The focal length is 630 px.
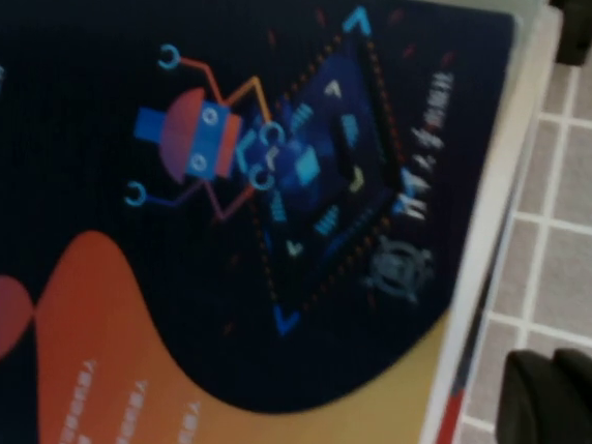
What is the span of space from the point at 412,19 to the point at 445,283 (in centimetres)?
6.7

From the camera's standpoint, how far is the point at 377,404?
151mm

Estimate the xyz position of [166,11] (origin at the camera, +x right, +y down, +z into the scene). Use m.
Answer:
(-0.035, -0.057, 0.172)

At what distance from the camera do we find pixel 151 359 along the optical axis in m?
0.164

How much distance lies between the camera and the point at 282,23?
0.545ft

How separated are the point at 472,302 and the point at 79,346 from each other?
121 mm

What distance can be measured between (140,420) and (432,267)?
85 millimetres

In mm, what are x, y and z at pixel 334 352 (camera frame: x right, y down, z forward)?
(10, 32, 155)

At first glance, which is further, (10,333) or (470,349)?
(470,349)

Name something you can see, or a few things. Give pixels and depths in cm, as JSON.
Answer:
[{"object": "small robot graphic", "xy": [203, 134], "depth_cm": 16.7}]

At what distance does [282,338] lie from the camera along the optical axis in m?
0.158

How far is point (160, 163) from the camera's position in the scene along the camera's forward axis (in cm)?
16.8

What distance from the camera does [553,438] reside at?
8.5 centimetres

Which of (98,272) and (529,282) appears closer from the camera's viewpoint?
(98,272)

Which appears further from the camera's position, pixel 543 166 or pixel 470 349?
pixel 543 166

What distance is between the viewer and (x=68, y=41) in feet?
0.579

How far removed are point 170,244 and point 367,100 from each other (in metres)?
0.064

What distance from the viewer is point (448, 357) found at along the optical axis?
0.202 m
